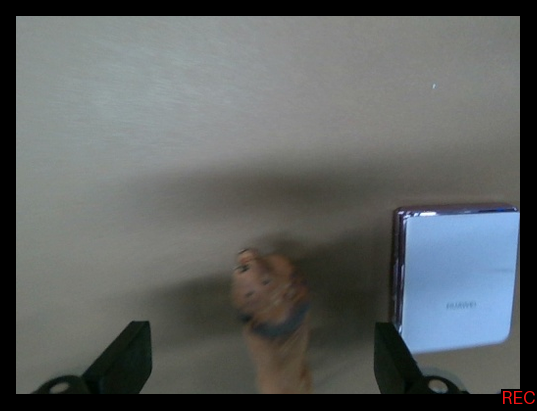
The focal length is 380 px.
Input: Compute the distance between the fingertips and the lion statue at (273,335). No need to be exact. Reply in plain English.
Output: approx 2 cm
